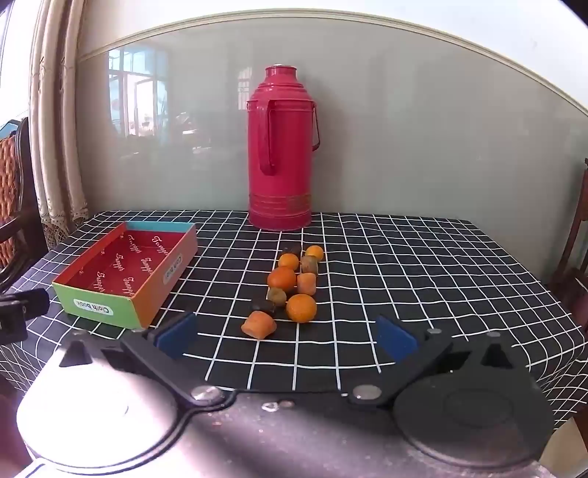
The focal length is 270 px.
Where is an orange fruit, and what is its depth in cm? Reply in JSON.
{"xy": [301, 307], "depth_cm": 32.5}
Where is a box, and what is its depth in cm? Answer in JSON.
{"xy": [121, 281], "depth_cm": 39.2}
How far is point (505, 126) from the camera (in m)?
0.554
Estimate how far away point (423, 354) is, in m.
0.069
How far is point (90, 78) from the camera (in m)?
0.548
